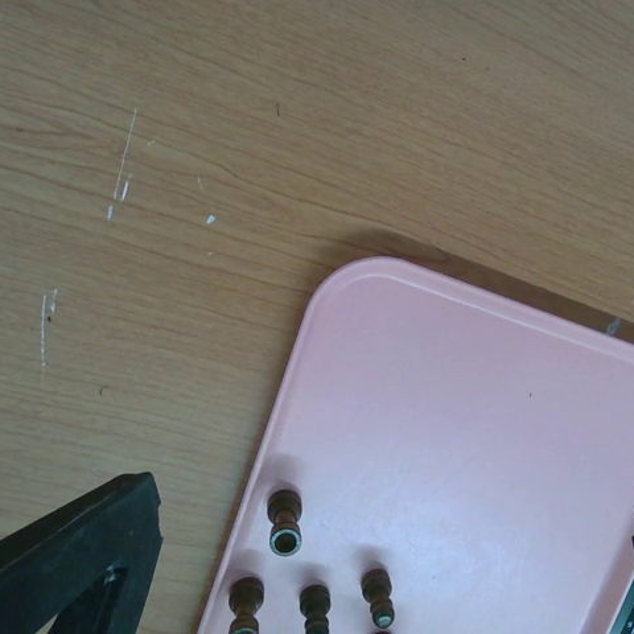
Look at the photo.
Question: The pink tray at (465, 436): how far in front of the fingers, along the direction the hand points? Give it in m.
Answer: 0.142 m.

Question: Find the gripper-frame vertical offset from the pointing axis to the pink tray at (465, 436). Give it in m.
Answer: 0.093 m down.

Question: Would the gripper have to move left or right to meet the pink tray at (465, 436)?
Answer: Right.

